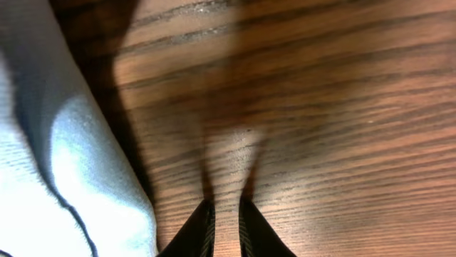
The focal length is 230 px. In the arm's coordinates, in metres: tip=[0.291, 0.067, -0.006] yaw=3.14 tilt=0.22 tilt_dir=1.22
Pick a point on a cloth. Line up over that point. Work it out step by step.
Cloth: pixel (70, 147)
Going straight down, the gripper lands at: (226, 203)
Error right in the picture: about -0.051 m
Error up in the picture: about 0.035 m
Picture right, in the arm's axes = (cos(yaw), sin(yaw)) = (cos(3.14), sin(3.14)) = (-1.000, 0.002)
Picture up, in the arm's axes = (-sin(yaw), cos(yaw)) = (-0.002, -1.000)
Move = error right * picture right + error up * picture up = -0.051 * (-1.000, 0.002) + 0.035 * (-0.002, -1.000) = (0.051, -0.035) m
Target = tip + move = (0.291, 0.067) + (0.051, -0.035) = (0.342, 0.032) m
Distance to move = sqrt(0.051^2 + (-0.035)^2) = 0.062 m
Lined up before moving (within 0.02 m)? 0.062 >= 0.02, so no
